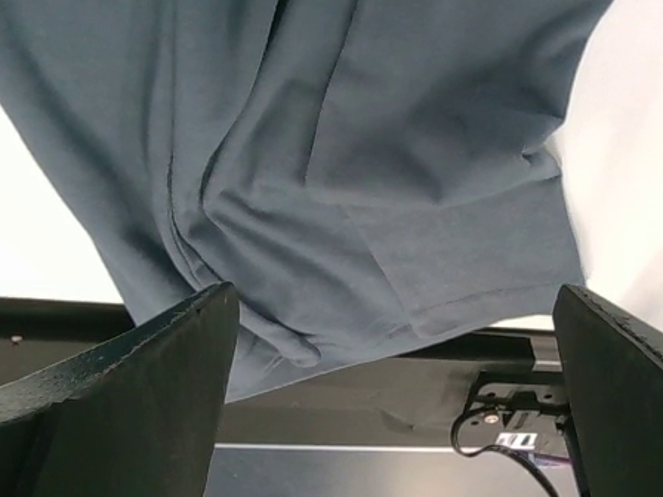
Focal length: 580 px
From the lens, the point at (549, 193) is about 27.0cm away.
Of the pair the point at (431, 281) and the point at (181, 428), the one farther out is the point at (431, 281).
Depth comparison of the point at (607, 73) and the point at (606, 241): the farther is the point at (606, 241).
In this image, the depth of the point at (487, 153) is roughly 25.1cm.
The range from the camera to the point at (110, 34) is 21.6cm.
